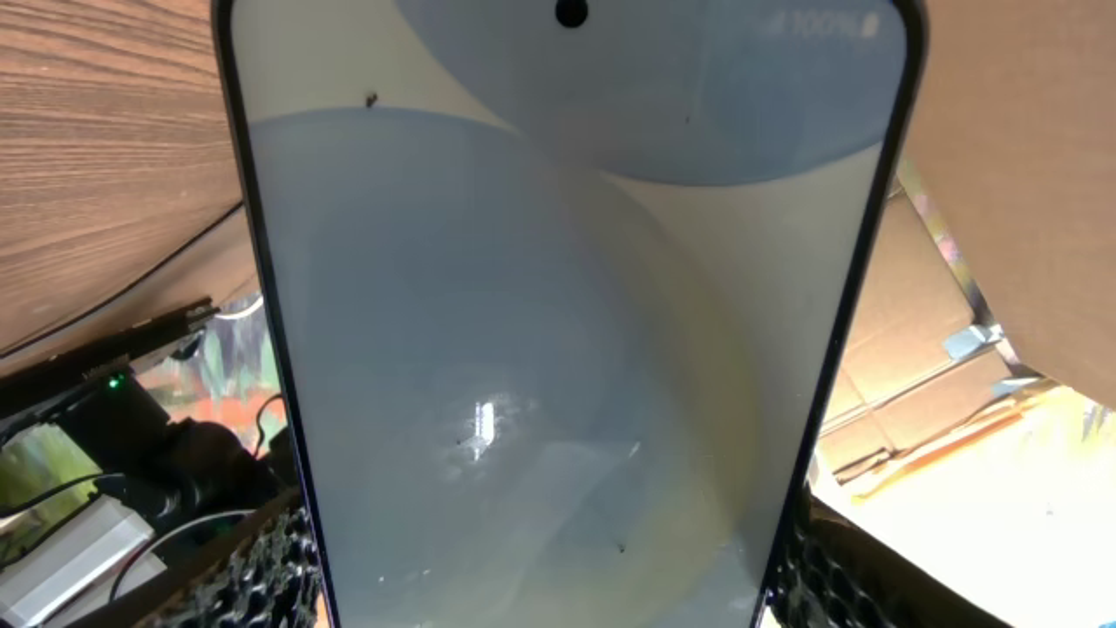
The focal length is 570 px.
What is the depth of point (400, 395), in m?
0.078
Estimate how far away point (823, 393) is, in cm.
7.7
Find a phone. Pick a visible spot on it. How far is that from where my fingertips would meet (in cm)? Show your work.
Where the fingertips would meet: pixel (554, 515), depth: about 9.5 cm
Phone: pixel (567, 180), depth: about 6.7 cm
Ahead = object depth - fingertip depth = 6.7 - 9.5 = -2.8 cm
Right of the fingertips: about 0.2 cm
Down from the fingertips: about -5.0 cm
Total distance = sqrt(ahead^2 + right^2 + down^2) = sqrt((-2.8)^2 + 0.2^2 + (-5.0)^2) = 5.7 cm
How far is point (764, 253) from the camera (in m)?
0.070
